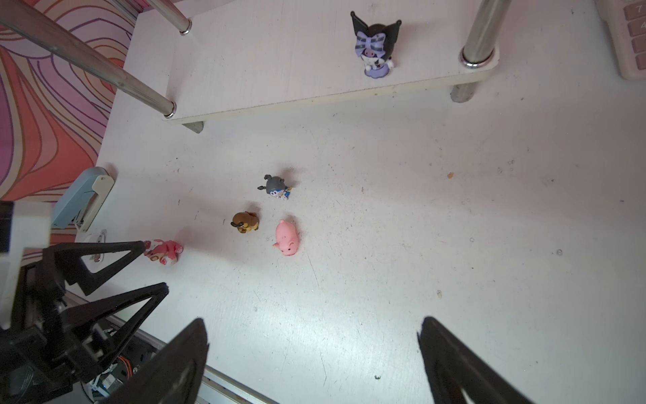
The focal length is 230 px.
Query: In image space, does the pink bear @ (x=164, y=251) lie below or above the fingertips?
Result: above
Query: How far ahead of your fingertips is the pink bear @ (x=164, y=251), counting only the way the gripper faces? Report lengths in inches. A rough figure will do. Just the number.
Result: 10
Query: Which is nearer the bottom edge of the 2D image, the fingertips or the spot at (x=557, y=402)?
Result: the spot at (x=557, y=402)
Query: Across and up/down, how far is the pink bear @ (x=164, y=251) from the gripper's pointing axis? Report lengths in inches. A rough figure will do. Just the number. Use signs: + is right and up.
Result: (-10, -6)
